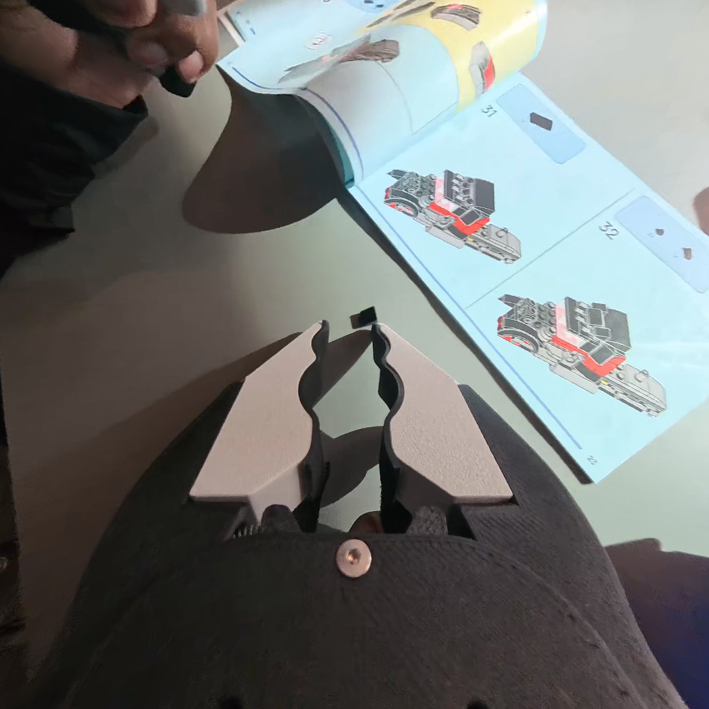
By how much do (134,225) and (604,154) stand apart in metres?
0.276

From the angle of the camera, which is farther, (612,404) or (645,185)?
(645,185)

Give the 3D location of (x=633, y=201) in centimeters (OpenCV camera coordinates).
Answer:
(14.8, -8.1, 15.8)

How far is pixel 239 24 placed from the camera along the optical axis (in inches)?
8.22

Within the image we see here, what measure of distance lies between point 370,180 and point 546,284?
112 mm

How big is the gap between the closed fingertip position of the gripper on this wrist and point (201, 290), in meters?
0.090

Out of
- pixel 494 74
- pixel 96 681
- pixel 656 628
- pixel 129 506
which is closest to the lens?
pixel 96 681

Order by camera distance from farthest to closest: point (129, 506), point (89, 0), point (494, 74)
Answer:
point (494, 74), point (89, 0), point (129, 506)

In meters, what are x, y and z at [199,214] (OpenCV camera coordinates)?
(-0.094, -0.085, 0.180)

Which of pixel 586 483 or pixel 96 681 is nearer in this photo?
pixel 96 681

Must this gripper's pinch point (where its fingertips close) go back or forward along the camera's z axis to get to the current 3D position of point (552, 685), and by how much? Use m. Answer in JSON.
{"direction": "back", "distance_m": 0.114}

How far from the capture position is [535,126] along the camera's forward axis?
0.564 feet

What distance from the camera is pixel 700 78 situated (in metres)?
0.170

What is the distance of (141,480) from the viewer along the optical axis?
6.6cm

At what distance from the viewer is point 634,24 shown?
0.594 ft

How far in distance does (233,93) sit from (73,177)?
111 mm

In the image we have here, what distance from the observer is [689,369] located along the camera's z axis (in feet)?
0.456

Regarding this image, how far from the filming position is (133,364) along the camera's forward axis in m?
0.164

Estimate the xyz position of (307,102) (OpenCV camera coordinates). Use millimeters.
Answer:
(-23, -123, 145)

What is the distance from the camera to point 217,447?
7.3 cm

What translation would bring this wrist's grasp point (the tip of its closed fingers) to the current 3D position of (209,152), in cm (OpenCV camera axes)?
(-9.0, -11.4, 3.6)

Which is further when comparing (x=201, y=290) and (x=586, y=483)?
(x=201, y=290)

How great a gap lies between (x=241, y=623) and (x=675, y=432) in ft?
0.609

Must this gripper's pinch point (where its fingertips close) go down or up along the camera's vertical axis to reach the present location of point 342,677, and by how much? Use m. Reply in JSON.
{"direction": "down", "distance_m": 0.057}

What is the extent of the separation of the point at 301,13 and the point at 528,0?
5.85 inches

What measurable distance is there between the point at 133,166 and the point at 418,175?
0.181m

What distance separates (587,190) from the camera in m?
0.162
